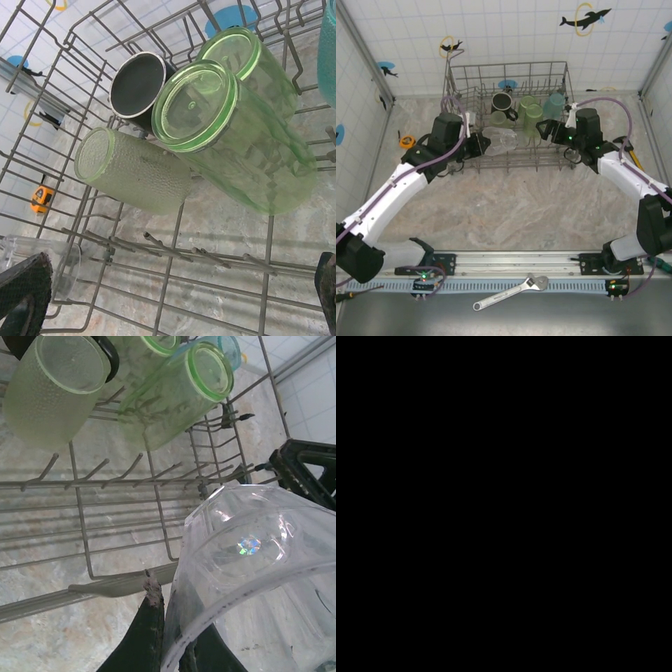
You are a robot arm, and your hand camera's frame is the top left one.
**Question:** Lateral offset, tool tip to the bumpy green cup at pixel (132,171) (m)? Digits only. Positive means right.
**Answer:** -0.047

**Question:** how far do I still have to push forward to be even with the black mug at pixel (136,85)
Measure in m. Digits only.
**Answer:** 0.241

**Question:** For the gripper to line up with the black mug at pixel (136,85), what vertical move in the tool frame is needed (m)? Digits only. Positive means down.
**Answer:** -0.023

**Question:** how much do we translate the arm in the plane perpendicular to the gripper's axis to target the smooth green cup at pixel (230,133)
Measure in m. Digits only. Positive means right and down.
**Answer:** [0.028, -0.022]

